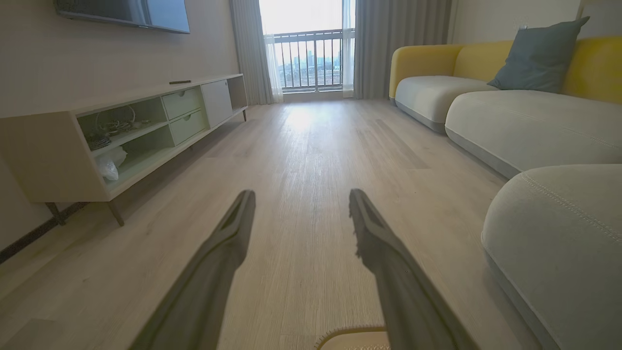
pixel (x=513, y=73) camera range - 1.517 m.
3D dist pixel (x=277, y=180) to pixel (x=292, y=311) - 0.776 m.
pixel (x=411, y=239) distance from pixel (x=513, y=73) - 1.484 m.
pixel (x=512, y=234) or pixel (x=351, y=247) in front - Pixel (x=512, y=234).
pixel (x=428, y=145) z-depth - 1.651 m.
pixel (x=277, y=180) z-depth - 1.326 m.
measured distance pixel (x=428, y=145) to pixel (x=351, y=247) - 1.157 m.
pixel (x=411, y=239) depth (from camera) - 0.836 m.
